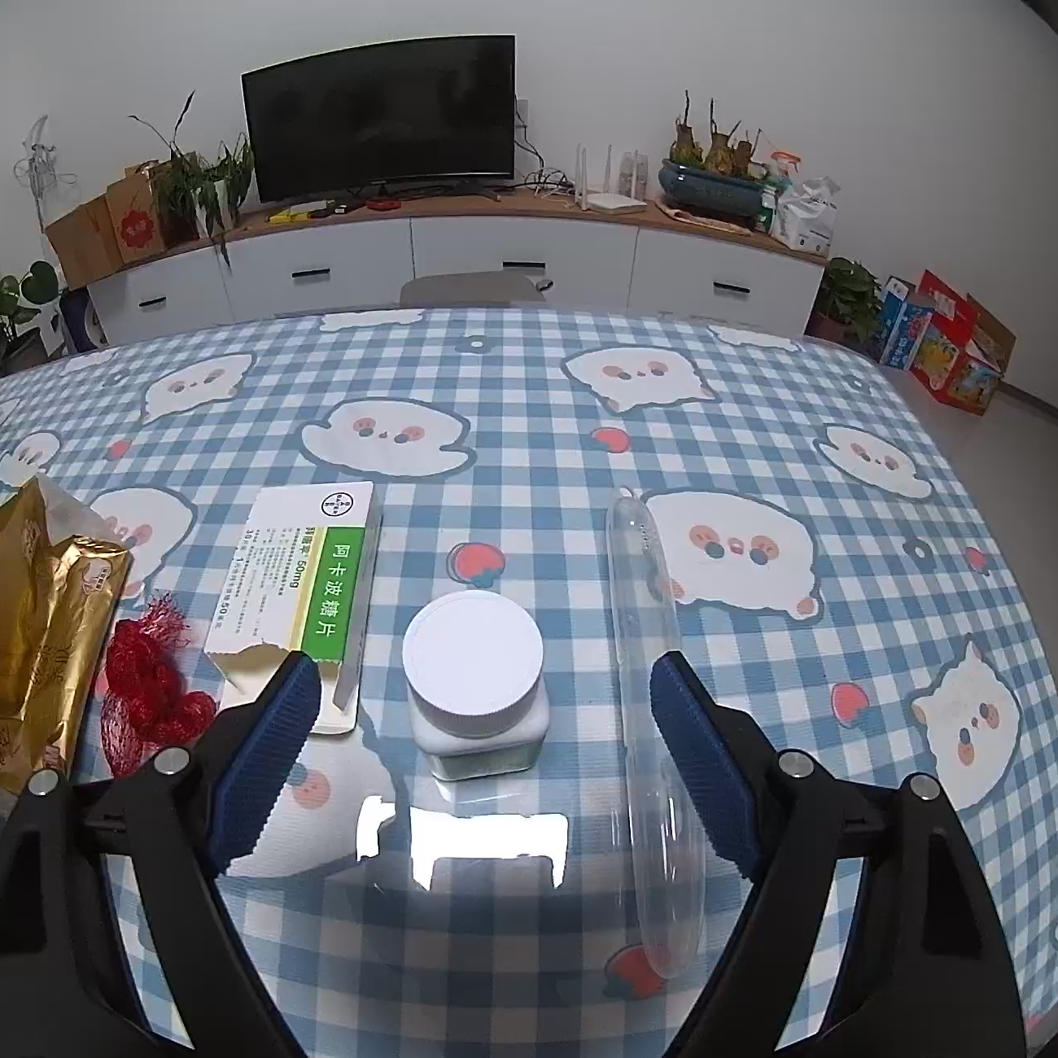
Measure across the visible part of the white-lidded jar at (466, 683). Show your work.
Real size ≈ 3.3 cm
Edge pixels: (411, 691), (541, 674)
Size in pixels = √((541 - 411)² + (691 - 674)²) = 131 px
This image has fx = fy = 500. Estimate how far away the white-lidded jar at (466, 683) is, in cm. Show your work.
Distance from the camera = focal length · real size / size in pixels = 500 · 3.3 / 131 = 12.6 cm
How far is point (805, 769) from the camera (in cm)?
6.4
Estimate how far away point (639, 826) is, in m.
0.15
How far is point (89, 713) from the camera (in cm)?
16.8
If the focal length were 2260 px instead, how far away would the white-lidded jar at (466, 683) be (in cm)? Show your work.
Distance from the camera = focal length · real size / size in pixels = 2260 · 3.3 / 131 = 56.9 cm
